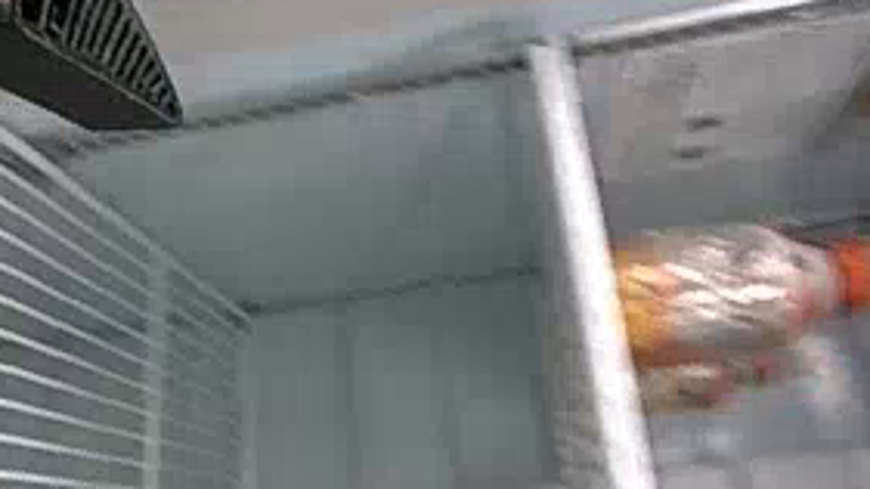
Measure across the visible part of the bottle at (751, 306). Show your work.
Actual size ≈ 5.7 cm
Opposite edges: (746, 228), (755, 351)
Apparent size = √((755 - 746)² + (351 - 228)²) = 123 px
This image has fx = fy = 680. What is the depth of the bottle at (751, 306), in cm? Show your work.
Depth = focal length · actual size / apparent size = 680 · 5.7 / 123 = 31.5 cm
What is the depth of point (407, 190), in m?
0.457
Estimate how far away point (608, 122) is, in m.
0.403
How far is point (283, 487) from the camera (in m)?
0.614
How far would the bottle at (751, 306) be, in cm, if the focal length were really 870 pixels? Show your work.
Depth = focal length · actual size / apparent size = 870 · 5.7 / 123 = 40.3 cm
